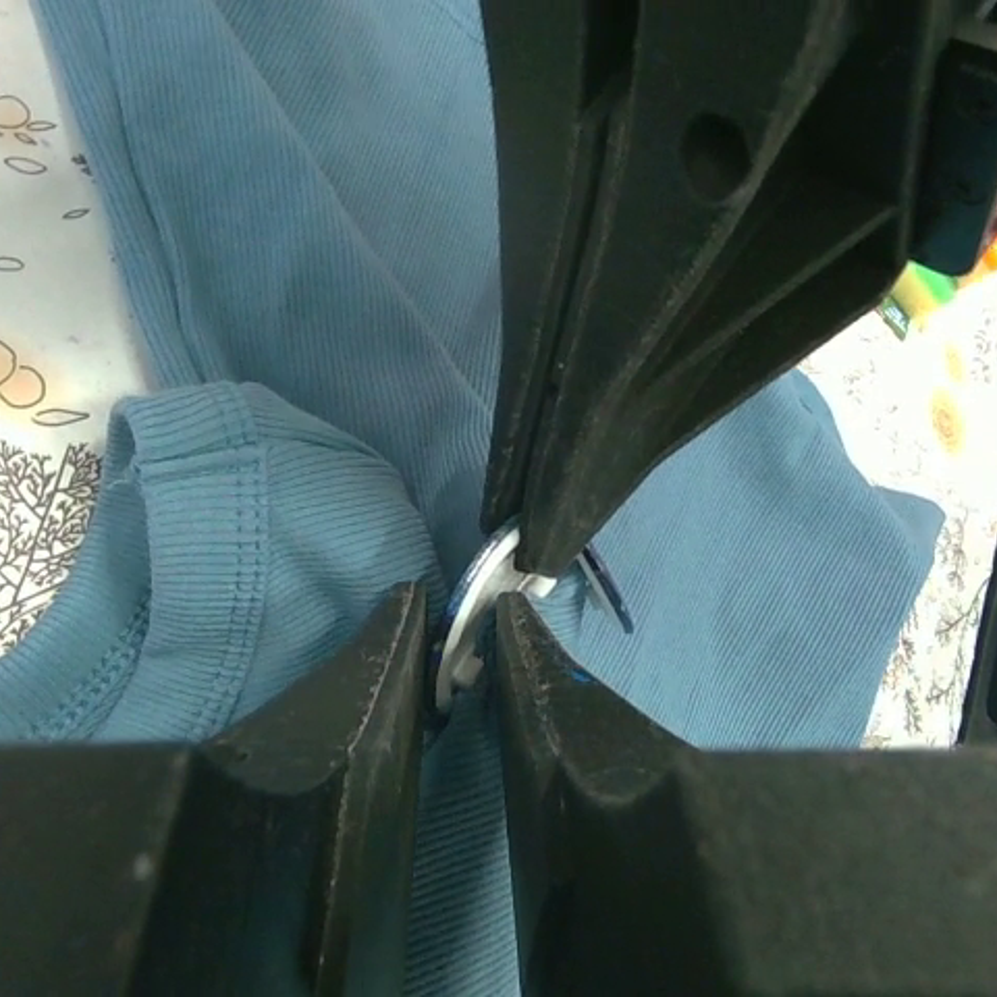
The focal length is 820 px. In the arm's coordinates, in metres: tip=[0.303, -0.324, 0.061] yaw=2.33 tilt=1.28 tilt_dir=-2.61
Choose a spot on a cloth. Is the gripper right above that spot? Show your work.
Cloth: at (291, 154)
Going straight down, the gripper lands at: (359, 632)
Error right in the image ≈ -0.035 m
Error up in the image ≈ 0.092 m
Image right, in the arm's axes = (cos(yaw), sin(yaw)) = (cos(2.33), sin(2.33)) = (-0.688, 0.725)
Image up, in the arm's axes = (-sin(yaw), cos(yaw)) = (-0.725, -0.688)
Move = error right · image right + error up · image up = -0.035 · (-0.688, 0.725) + 0.092 · (-0.725, -0.688) = (-0.043, -0.089) m
New position = tip + move = (0.303, -0.324) + (-0.043, -0.089) = (0.260, -0.413) m
Distance to move = √((-0.043)² + (-0.089)²) = 0.099 m
Lined up (within 0.02 m)? 0.099 ≥ 0.02, so no
